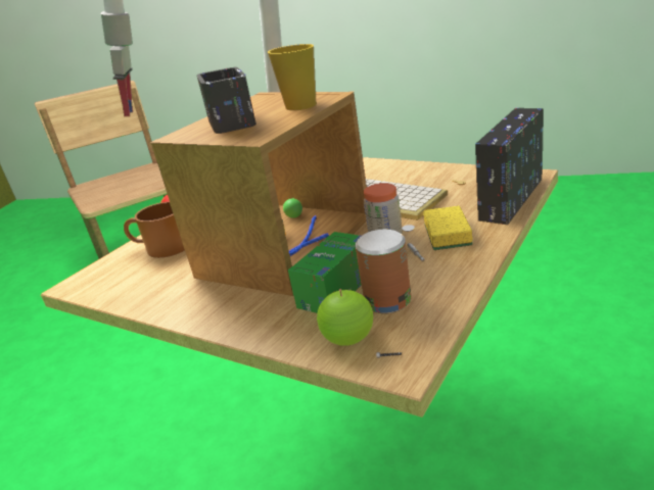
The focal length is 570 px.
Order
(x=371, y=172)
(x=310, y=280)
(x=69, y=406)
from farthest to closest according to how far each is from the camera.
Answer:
(x=69, y=406) > (x=371, y=172) > (x=310, y=280)

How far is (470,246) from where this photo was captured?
991 millimetres

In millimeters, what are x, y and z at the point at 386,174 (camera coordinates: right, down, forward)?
(144, -171, 1360)

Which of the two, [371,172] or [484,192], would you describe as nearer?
[484,192]

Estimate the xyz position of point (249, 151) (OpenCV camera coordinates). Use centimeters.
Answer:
(-11.2, -13.6, 83.7)

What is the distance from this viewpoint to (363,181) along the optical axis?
3.652 feet

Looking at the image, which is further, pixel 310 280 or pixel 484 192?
pixel 484 192

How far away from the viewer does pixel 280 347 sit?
0.82m

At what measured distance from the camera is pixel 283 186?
1.22m

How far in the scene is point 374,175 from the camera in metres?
1.37

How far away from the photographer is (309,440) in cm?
169.5

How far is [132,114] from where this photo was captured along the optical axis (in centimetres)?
270.0

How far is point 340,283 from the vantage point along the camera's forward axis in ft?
2.89

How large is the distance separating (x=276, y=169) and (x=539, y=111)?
0.55 metres

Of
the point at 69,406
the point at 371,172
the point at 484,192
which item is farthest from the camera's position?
the point at 69,406

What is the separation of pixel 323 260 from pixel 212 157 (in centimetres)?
23.1

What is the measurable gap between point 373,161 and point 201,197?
62.0cm

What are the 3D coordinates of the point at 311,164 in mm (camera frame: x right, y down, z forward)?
(-32, -162, 1153)

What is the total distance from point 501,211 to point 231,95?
51.9cm

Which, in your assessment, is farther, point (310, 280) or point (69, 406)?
point (69, 406)

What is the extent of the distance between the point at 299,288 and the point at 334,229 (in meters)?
0.25

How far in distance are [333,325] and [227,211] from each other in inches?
11.05

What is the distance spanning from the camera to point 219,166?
88.3cm
